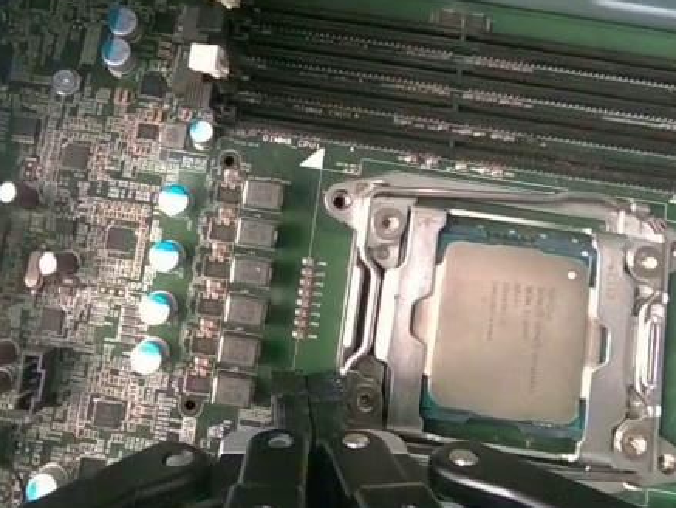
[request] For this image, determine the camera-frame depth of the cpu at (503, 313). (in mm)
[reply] That's 159 mm.
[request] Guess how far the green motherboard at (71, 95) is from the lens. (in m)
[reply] The green motherboard at (71, 95) sits about 0.176 m away.
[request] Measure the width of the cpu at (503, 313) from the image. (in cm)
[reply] Around 4.1 cm, I'd say.
